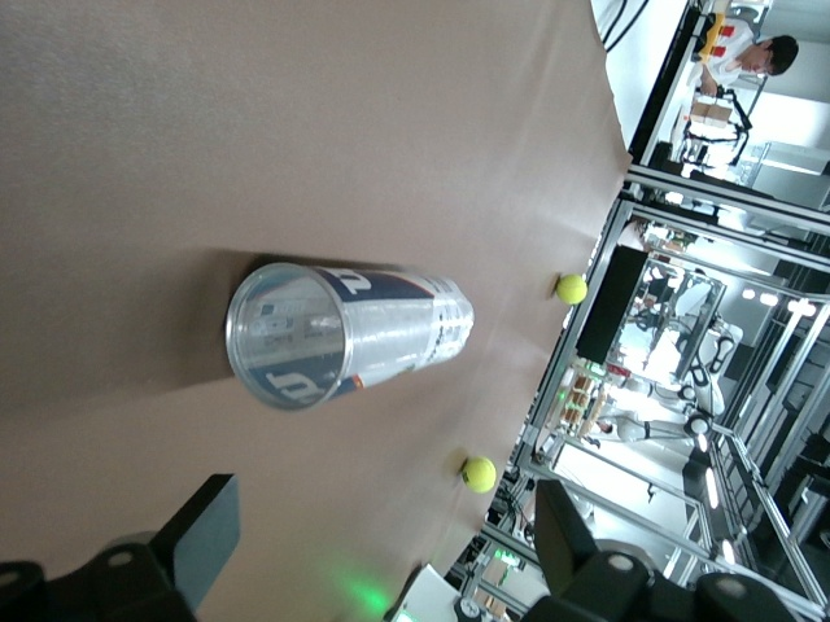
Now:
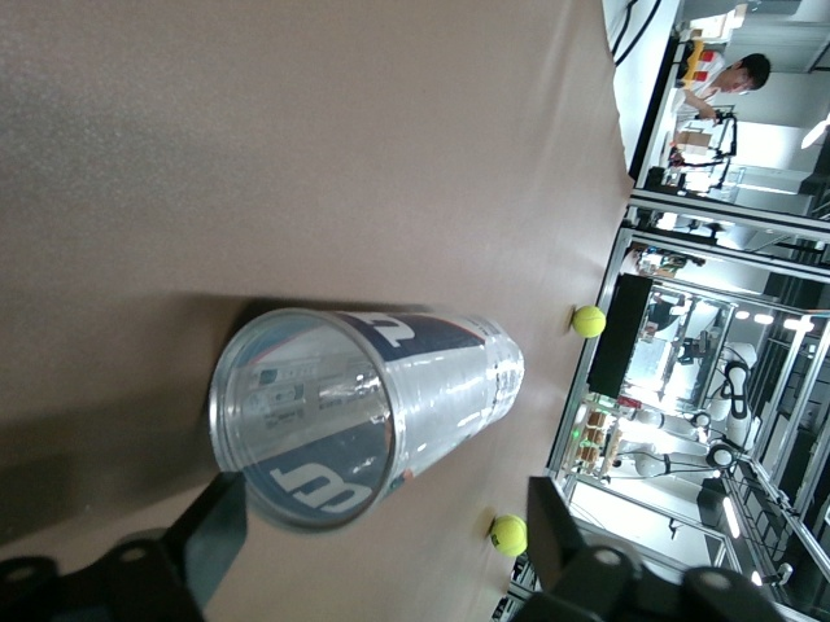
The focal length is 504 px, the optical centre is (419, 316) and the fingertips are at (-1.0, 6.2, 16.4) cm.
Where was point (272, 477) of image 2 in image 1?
[267, 378]
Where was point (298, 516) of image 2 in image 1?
[279, 400]
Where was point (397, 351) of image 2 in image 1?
[354, 297]
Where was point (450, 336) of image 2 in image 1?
[401, 289]
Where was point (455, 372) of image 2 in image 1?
[401, 317]
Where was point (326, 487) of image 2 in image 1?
[304, 389]
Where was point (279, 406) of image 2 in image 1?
[274, 331]
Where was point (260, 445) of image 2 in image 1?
[259, 355]
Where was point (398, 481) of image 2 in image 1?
[345, 385]
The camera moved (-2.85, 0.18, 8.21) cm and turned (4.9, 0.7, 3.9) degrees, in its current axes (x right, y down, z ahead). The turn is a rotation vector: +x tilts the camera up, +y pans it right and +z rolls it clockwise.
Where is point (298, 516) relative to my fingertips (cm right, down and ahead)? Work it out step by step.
Match in image 1: (279, 400)
Lens distortion: small
Without the rotation = (279, 400) rotated by (-4.9, -0.7, -3.9) degrees = (277, 455)
Shift in y = 455 - 516 = -61 px
Pixels from centre = 455 - 316 = 139 px
Depth = (focal length * move down - pixels from centre * move ahead) / shift = (504 * 0.18 - 139 * 8.21) / (-61) = (90.72 - 1141.19) / (-61) = -1050.47 / (-61) = 17.2 cm
Right of the camera = (x - centre x) * depth / focal length = (298 - 419) * 17.2 / 504 = -4.1 cm
Down from the camera = (y - centre y) * depth / focal length = (516 - 316) * 17.2 / 504 = 6.8 cm
From the fingertips = (right, down, depth) - fingertips = (-4.1, 6.8, 17.2) - (-1.0, 6.2, 16.4) = (-3.1, 0.6, 0.8) cm
Between the fingers? maybe
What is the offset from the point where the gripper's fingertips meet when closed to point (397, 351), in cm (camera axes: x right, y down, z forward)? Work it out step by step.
Match in image 1: (354, 297)
Lens distortion: small
Without the rotation = (354, 297) rotated by (-4.9, -0.7, -3.9) degrees = (348, 345)
Shift in x = 348 - 397 = -49 px
Pixels from centre = 348 - 419 = -71 px
Depth = (focal length * move right - pixels from centre * move ahead) / shift = (504 * (-2.85) - (-71) * 8.21) / (-49) = (-1436.4 - (-582.91)) / (-49) = -853.49 / (-49) = 17.4 cm
Right of the camera = (x - centre x) * depth / focal length = (397 - 419) * 17.4 / 504 = -0.8 cm
Down from the camera = (y - centre y) * depth / focal length = (351 - 316) * 17.4 / 504 = 1.2 cm
From the fingertips = (right, down, depth) - fingertips = (-0.8, 1.2, 17.4) - (-1.0, 6.2, 16.4) = (0.2, -5.0, 1.0) cm
Between the fingers? no
